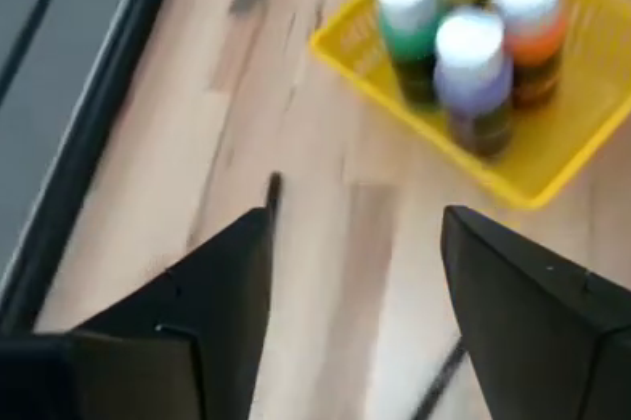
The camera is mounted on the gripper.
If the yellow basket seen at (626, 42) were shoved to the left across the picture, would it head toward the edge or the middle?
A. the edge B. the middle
B
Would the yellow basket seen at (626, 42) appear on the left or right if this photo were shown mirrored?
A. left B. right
A
